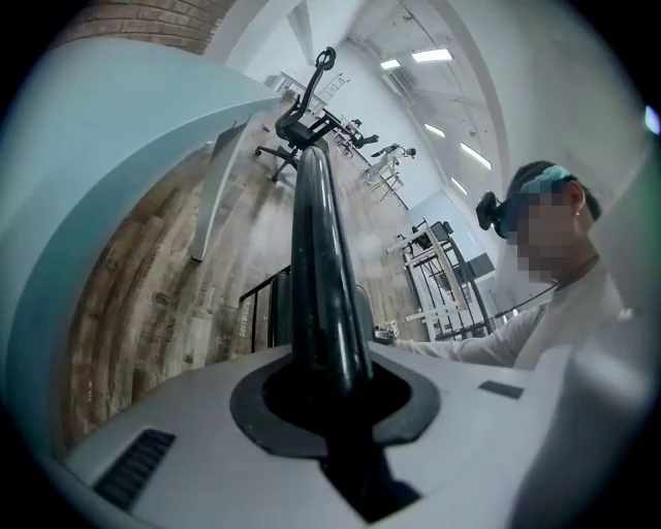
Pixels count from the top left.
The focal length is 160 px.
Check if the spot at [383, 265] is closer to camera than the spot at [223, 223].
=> No
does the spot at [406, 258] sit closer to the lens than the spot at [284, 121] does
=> No
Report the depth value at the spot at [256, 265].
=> 871mm
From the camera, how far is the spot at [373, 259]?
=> 2021mm
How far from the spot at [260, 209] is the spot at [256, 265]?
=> 474mm
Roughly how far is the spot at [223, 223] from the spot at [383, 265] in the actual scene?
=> 1994mm
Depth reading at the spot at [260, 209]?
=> 1078mm
